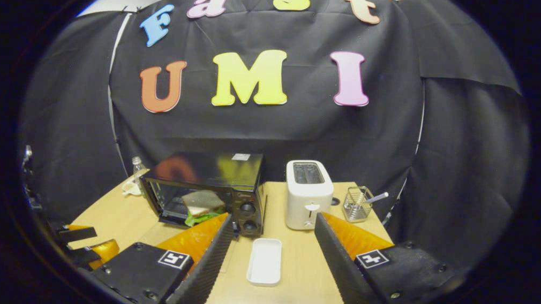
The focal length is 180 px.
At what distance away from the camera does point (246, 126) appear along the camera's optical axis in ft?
2.558

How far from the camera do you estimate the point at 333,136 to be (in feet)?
2.441

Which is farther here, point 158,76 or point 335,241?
point 158,76

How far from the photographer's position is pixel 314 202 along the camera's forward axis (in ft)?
1.306

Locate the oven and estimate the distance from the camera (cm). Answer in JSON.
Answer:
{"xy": [212, 169], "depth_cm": 43.9}

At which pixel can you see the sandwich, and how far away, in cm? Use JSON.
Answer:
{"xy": [200, 203], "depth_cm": 44.9}

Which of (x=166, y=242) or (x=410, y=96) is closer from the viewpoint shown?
(x=166, y=242)

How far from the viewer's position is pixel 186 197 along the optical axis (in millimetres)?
468

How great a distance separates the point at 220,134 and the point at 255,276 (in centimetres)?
69.1

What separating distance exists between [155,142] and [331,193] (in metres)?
0.959

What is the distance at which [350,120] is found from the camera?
71.0 centimetres

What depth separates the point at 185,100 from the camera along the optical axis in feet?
2.487

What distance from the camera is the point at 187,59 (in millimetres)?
678

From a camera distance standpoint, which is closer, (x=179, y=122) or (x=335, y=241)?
(x=335, y=241)

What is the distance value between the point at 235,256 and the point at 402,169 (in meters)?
0.928

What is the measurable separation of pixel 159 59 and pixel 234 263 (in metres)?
1.094

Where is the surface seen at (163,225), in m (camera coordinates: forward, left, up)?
(0.419, 0.340, -0.266)

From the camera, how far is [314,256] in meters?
0.342

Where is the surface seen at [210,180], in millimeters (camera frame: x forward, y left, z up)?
(388, 142, -77)
